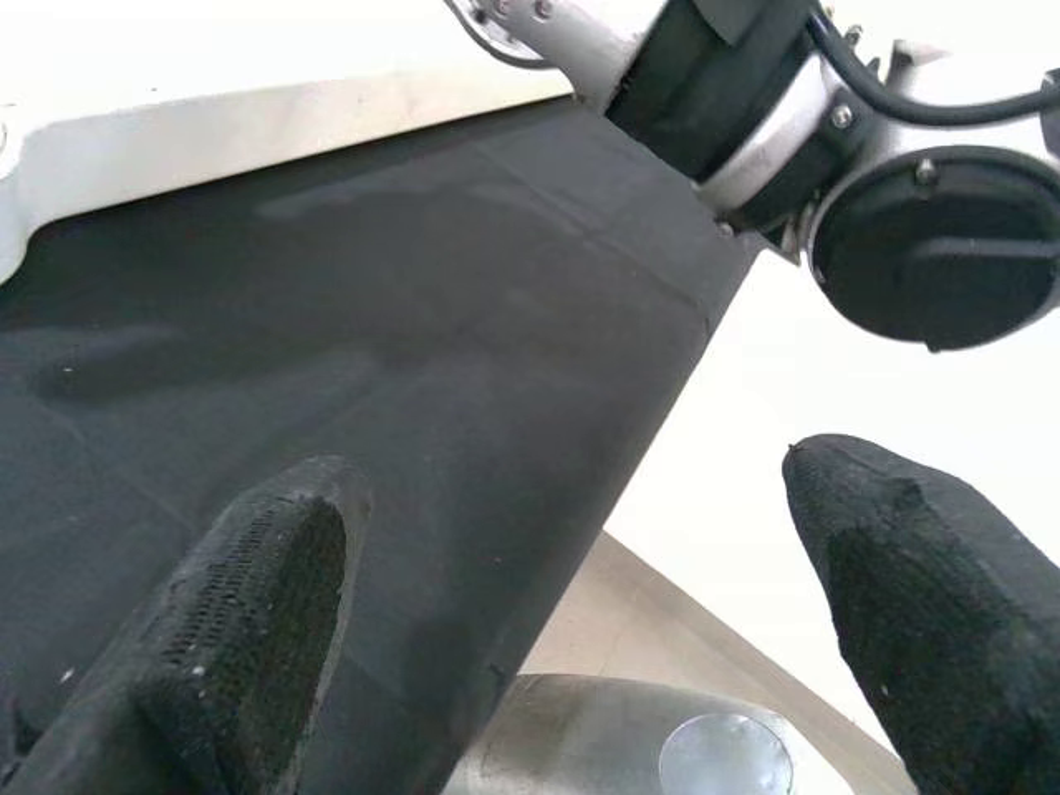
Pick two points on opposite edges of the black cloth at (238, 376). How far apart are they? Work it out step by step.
True size ~ 19.6 cm
Edge pixels: (29, 255), (572, 571)
Apparent size = sqrt((572 - 29)**2 + (571 - 255)**2) = 628 px
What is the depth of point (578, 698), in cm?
33.7
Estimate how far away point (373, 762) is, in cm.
16.0
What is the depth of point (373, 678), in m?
0.17
